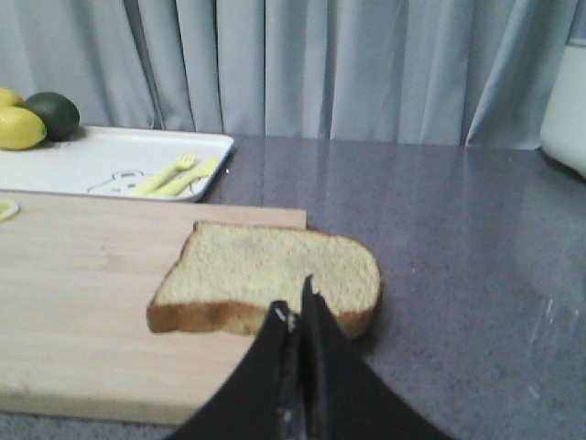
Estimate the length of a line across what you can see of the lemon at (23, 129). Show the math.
Real size ≈ 5.3 cm
Edge pixels: (23, 108), (23, 148)
Apparent size = 148 - 108 = 40 px
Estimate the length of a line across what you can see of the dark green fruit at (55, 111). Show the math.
Real size ≈ 5.0 cm
Edge pixels: (43, 121), (70, 101)
Apparent size = √((70 - 43)² + (121 - 101)²) = 34 px
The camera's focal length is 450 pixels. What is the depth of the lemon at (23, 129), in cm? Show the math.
Distance from the camera = focal length × real size / apparent size = 450 × 5.3 / 40 = 59.6 cm
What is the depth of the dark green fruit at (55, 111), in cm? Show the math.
Distance from the camera = focal length × real size / apparent size = 450 × 5.0 / 34 = 66.2 cm
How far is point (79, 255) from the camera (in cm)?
34.4
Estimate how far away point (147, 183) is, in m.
0.504
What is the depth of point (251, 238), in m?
0.344
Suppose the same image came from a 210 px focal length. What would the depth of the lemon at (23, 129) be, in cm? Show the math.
Distance from the camera = focal length × real size / apparent size = 210 × 5.3 / 40 = 27.8 cm
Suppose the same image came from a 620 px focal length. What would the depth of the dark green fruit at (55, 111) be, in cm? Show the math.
Distance from the camera = focal length × real size / apparent size = 620 × 5.0 / 34 = 91.2 cm
